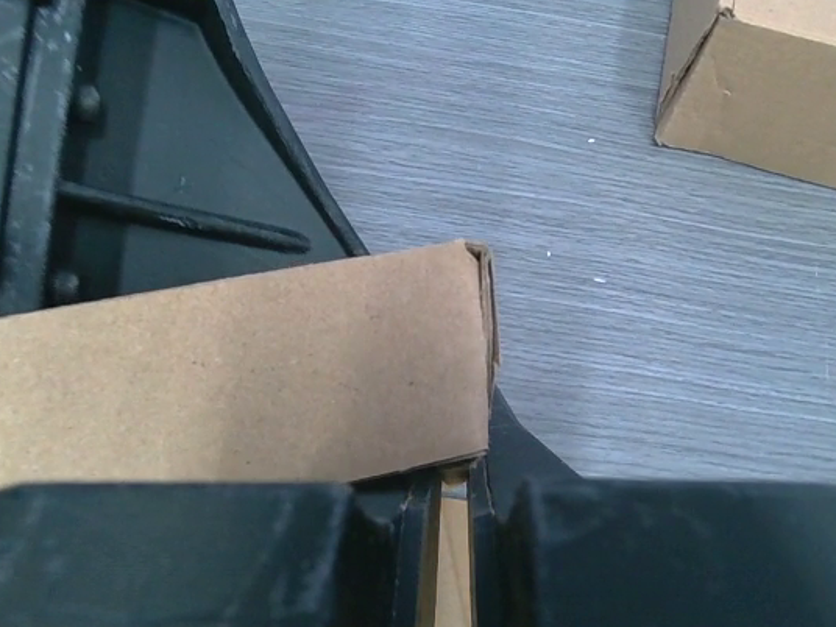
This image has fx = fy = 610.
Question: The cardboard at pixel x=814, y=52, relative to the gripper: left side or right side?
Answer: right

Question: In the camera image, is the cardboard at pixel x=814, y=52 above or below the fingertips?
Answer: above

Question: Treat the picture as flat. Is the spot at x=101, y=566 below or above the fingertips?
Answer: below

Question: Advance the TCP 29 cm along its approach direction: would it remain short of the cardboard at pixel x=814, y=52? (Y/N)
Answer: N

